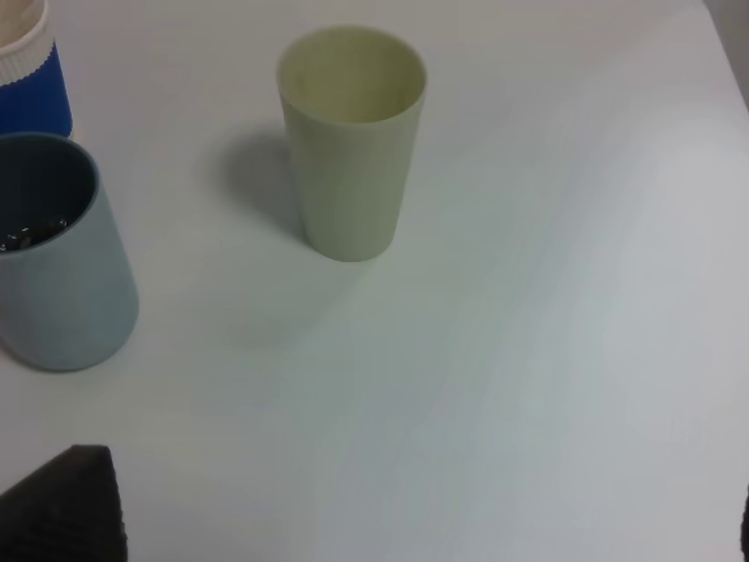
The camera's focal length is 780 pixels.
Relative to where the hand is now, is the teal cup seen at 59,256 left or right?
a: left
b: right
a

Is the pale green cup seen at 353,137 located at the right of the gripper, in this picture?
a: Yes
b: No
b

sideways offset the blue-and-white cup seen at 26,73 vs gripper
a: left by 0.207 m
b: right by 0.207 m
a

